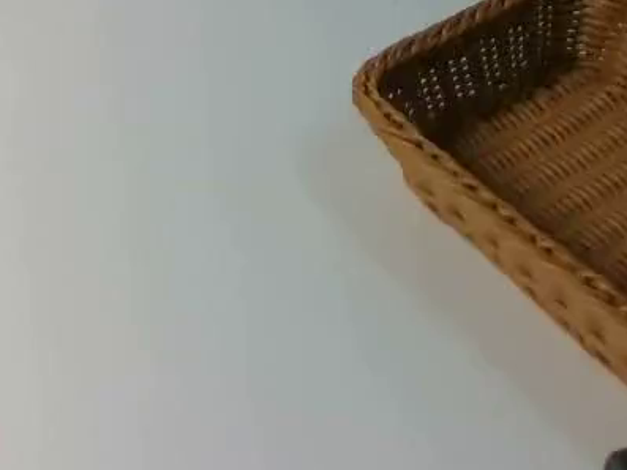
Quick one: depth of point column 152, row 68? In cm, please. Point column 152, row 68 sits about 61.6 centimetres away.
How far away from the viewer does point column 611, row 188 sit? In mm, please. 536 millimetres from the camera.
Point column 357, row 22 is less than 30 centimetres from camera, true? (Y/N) N
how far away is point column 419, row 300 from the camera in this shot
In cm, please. It's 48.4 centimetres away.
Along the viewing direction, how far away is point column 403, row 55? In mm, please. It's about 530 millimetres away.
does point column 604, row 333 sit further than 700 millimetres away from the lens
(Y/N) N
